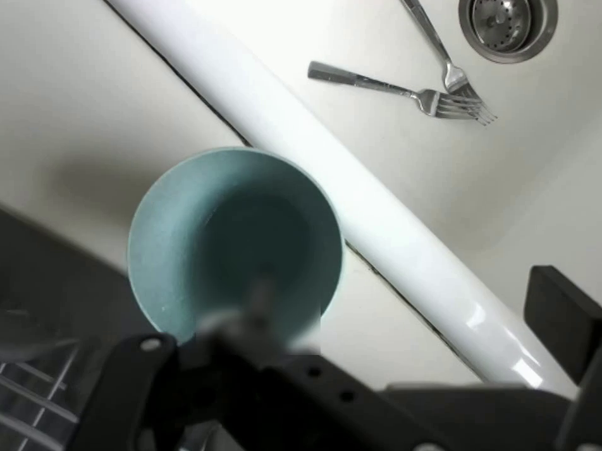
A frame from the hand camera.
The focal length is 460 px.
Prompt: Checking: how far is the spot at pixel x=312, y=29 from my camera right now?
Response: 495 millimetres from the camera.

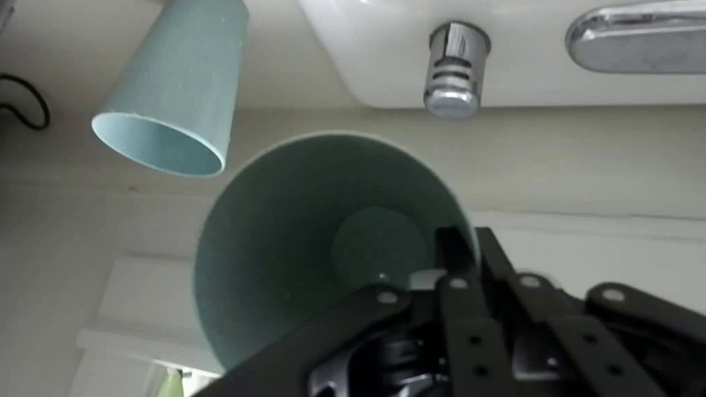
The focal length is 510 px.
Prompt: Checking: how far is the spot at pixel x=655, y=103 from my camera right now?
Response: 380 millimetres from the camera.

